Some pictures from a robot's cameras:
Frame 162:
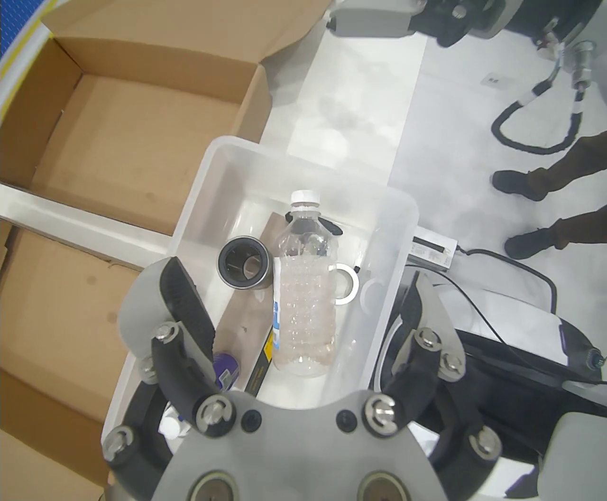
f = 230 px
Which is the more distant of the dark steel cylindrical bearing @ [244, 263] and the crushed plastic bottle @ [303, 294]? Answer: The dark steel cylindrical bearing
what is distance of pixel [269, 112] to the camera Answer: 0.312 m
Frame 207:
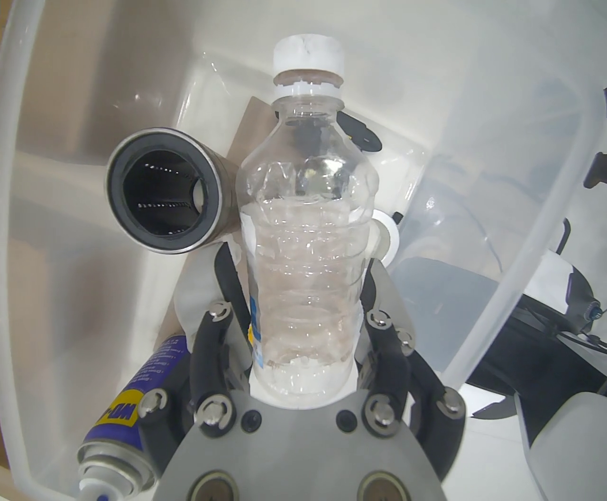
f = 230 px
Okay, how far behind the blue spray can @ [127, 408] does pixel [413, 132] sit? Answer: 0.034 m
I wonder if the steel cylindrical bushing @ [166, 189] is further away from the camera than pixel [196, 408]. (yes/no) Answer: Yes
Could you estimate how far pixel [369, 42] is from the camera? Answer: 0.138 m
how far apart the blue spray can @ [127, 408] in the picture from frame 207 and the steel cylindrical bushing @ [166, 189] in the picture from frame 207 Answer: 0.121 m
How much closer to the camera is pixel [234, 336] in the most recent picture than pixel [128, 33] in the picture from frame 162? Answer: 0.165 m
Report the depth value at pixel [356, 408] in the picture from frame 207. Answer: 0.061 m
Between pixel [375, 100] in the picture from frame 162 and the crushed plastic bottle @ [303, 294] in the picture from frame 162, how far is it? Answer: 0.298 m
